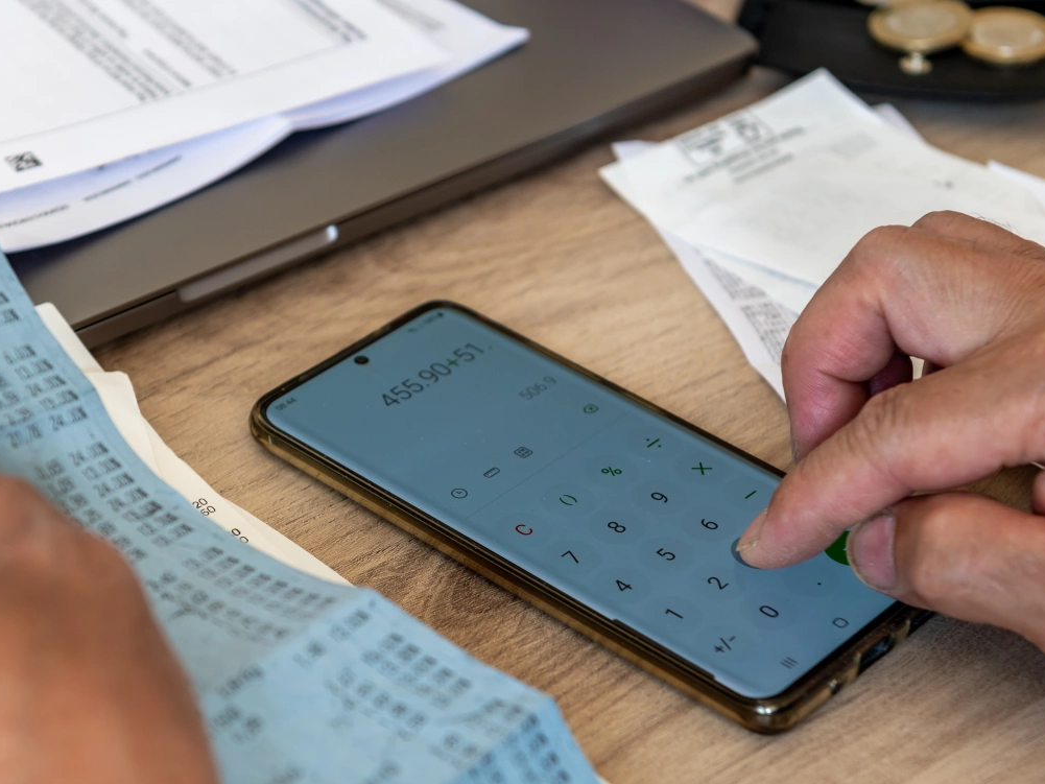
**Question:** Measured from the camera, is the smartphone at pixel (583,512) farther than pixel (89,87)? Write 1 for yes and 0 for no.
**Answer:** 0

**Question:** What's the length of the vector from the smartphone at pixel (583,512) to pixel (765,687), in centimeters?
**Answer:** about 6.1 centimeters

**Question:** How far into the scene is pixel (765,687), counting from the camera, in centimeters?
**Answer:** about 36.9 centimeters

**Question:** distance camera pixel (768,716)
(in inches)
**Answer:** about 14.4 inches

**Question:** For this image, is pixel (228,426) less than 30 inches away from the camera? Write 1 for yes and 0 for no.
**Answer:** 1

